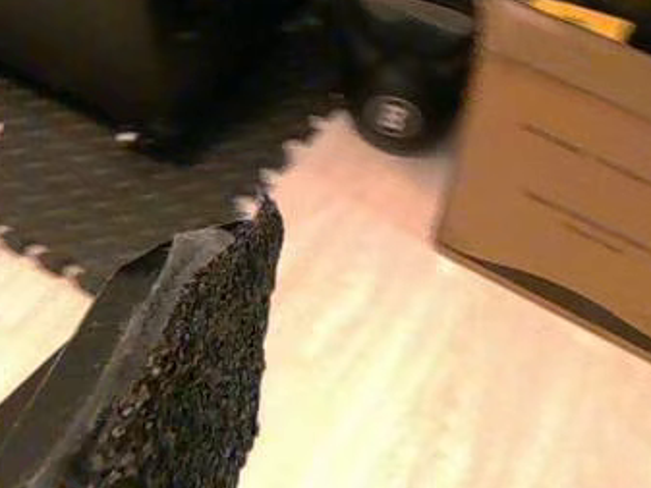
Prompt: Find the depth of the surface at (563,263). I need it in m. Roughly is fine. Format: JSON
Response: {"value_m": 0.83}

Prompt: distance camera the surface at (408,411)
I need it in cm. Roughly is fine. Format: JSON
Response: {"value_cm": 82}

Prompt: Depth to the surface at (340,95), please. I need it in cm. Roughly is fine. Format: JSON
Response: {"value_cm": 106}

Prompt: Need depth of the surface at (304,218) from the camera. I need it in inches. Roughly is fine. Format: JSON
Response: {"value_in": 38}

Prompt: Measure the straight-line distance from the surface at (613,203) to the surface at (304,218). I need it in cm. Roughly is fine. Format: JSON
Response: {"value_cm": 38}

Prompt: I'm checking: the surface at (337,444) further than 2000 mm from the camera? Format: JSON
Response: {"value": false}

